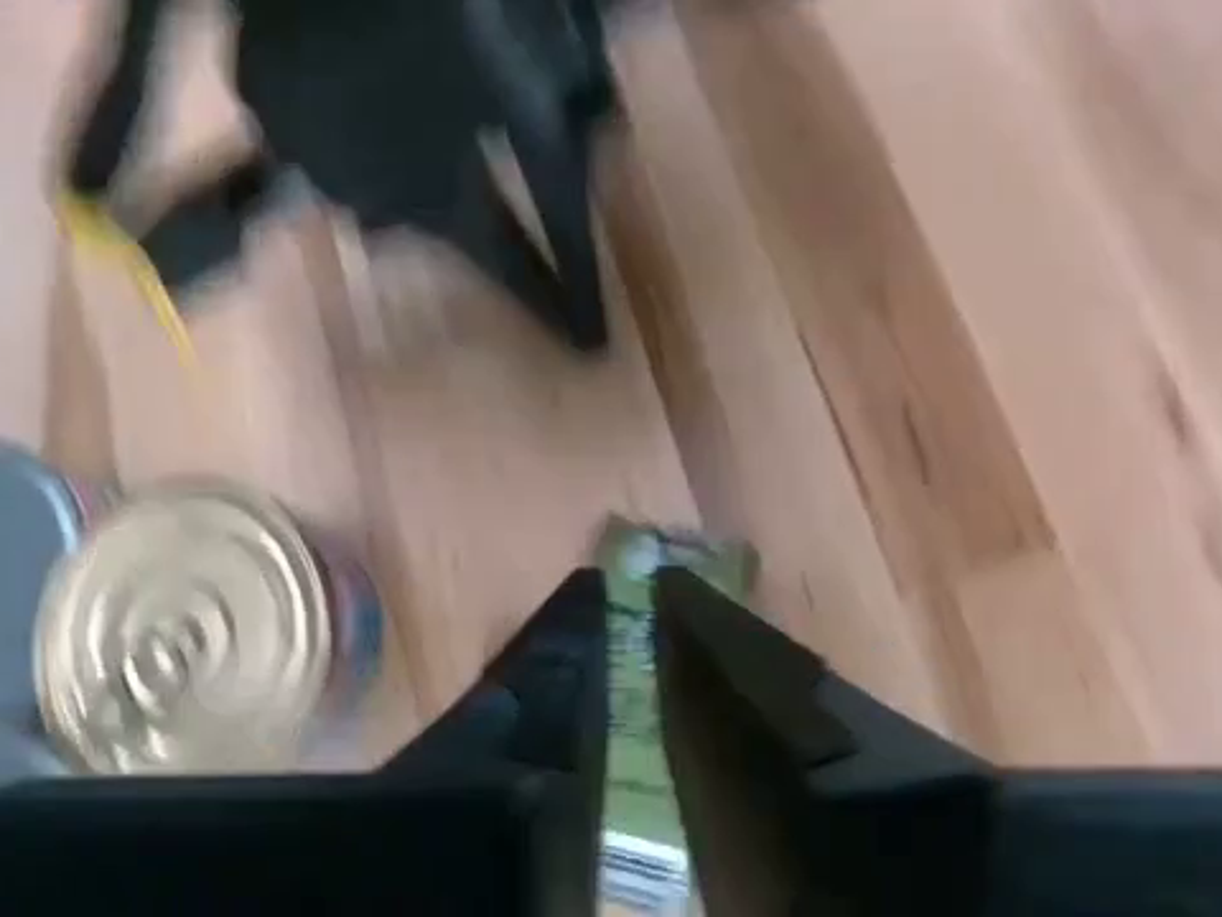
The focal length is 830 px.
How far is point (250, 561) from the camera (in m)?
0.21
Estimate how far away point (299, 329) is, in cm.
27.6
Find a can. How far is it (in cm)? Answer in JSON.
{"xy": [207, 625], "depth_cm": 21.5}
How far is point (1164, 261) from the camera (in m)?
0.22
